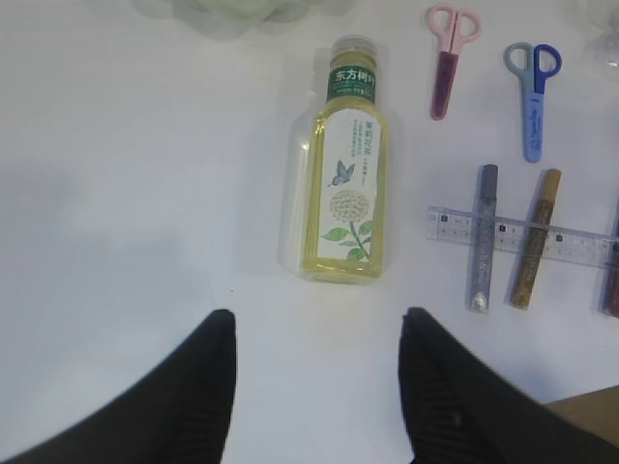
[request] If the bottle @ 344,226 were shoved sideways into the scissors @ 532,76, which side of the bottle @ 344,226 would take the hit, left or right, as the camera sees it?
[reply] Right.
[request] If the hand sits mid-frame, which side of it, right or left, has more room to spare because of the gold pen @ 536,241?
[reply] Left.
[request] Turn the image upside down: which of the gold pen @ 536,241 or the scissors would now appear higher?
[reply] The gold pen.
[request] To crop the bottle @ 344,226 out of this picture while leaving the scissors in, which edge, left or right, should the crop come from?
[reply] Left.
[request] Reading the photo row by row from the top, which of the scissors or the gold pen @ 536,241 would you reach first?
[reply] The scissors.
